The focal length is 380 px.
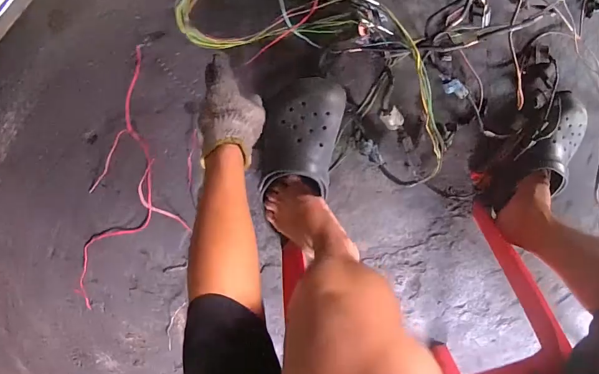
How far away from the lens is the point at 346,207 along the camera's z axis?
27.86 inches

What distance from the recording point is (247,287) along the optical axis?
0.353 m

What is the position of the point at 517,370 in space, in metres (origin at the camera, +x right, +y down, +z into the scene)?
(0.242, 0.217, 0.354)

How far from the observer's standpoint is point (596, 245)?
15.95 inches

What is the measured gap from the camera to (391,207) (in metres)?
0.694

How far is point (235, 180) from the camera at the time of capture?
431mm

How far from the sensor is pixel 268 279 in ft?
2.489

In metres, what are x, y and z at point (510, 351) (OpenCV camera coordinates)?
(0.576, 0.474, 0.888)

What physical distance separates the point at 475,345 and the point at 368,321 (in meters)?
0.847

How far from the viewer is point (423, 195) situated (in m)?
0.677

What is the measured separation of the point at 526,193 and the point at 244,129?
0.484 metres

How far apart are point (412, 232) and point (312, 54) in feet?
1.270

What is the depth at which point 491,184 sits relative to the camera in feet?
2.139

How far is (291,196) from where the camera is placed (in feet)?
2.032

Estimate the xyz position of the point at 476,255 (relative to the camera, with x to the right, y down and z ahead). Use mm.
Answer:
(372, 149, 745)

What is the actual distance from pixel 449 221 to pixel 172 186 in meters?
0.529
